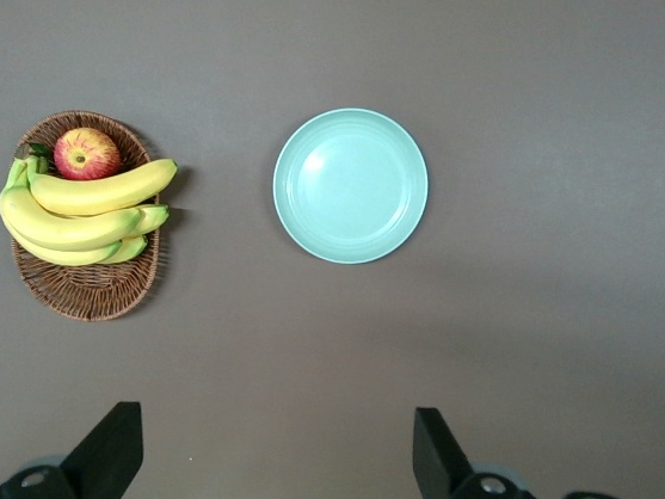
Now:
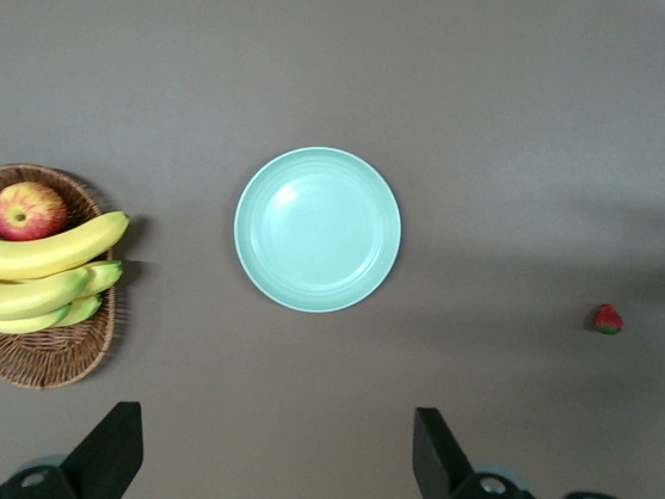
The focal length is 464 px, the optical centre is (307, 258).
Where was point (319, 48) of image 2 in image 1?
[361, 15]
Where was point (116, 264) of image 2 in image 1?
[163, 207]
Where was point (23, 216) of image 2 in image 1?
[82, 158]
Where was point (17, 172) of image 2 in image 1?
[77, 119]
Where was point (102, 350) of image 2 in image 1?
[144, 288]
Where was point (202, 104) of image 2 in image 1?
[249, 64]
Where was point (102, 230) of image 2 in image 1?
[153, 175]
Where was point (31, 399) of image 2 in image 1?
[77, 331]
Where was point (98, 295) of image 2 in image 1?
[144, 236]
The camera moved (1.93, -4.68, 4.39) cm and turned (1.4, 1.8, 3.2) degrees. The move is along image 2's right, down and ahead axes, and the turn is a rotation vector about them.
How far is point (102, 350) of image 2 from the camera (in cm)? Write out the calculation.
Same point in image 1: (144, 288)
Lens distortion: small
Corrected for the turn = (144, 288) rotated by (-1.4, -1.8, -3.2) degrees = (129, 309)
Disparity in y = 309 - 350 = -41 px
Pixels from centre = 309 - 258 = 51 px
Depth = (focal length · move down - pixels from centre · move ahead) / disparity = (464 · (-4.68) - 51 · 4.39) / (-41) = (-2171.52 - 223.89) / (-41) = -2395.41 / (-41) = 58.4 cm
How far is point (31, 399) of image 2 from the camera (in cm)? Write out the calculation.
Same point in image 1: (77, 331)
Lens distortion: small
Corrected for the turn = (77, 331) rotated by (-1.4, -1.8, -3.2) degrees = (62, 357)
Disparity in y = 357 - 399 = -42 px
Pixels from centre = 357 - 258 = 99 px
Depth = (focal length · move down - pixels from centre · move ahead) / disparity = (464 · (-4.68) - 99 · 4.39) / (-42) = (-2171.52 - 434.61) / (-42) = -2606.13 / (-42) = 62.1 cm
